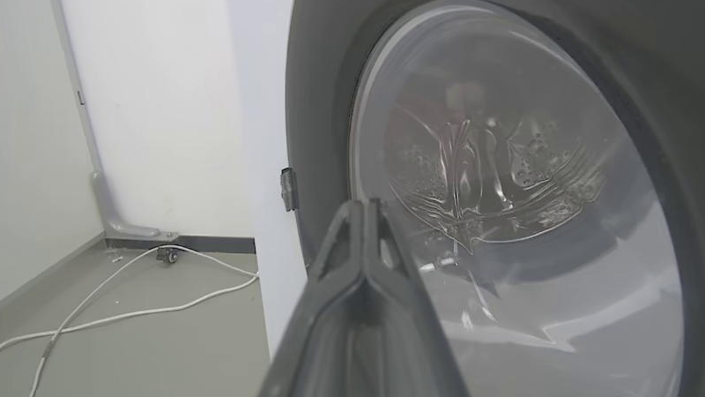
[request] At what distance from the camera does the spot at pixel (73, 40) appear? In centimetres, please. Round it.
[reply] 110 cm
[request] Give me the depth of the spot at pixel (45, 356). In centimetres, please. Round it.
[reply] 93 cm
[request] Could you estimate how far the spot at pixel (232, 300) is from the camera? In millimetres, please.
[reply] 1079 mm
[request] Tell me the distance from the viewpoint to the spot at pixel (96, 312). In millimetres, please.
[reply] 1061 mm
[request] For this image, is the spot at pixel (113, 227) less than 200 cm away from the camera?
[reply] yep
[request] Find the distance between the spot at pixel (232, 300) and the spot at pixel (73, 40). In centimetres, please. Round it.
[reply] 77 cm
